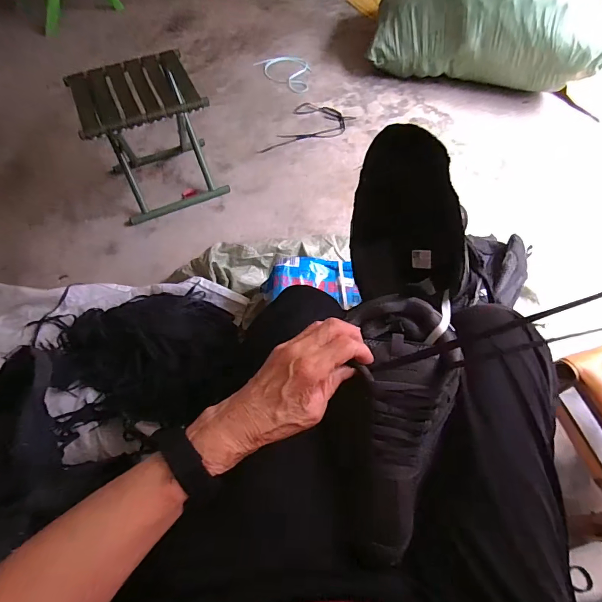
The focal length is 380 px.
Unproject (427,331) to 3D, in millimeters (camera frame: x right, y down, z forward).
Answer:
(133, 32, 398)

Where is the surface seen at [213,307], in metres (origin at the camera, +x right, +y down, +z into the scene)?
(-0.204, 0.015, 0.889)

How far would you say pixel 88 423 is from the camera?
2.588 feet

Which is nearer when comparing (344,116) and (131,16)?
(344,116)

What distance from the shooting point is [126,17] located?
1.84 meters

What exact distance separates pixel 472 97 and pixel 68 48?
1705 millimetres

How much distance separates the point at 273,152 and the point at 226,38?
32.19 inches

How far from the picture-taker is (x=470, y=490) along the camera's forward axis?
344mm

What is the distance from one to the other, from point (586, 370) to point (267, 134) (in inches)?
46.06

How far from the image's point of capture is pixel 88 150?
1232 mm

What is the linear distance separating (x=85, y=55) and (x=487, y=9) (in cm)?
155.2

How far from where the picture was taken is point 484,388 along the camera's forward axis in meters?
0.38

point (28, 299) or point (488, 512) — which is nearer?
point (488, 512)

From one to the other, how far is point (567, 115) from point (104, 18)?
2.09 m

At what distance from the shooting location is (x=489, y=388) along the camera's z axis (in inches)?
14.80

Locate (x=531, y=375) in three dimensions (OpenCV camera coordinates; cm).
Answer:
(23.7, 7.6, 38.9)

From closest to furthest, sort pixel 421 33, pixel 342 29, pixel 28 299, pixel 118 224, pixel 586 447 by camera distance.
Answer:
pixel 586 447 < pixel 28 299 < pixel 118 224 < pixel 421 33 < pixel 342 29

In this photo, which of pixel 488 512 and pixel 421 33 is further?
pixel 421 33

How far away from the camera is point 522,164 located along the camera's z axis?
4.103 feet

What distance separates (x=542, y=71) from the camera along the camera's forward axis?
1273 millimetres

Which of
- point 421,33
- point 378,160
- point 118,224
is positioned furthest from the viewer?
point 421,33

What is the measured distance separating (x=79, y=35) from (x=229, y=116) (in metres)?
0.98

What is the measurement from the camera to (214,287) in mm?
899
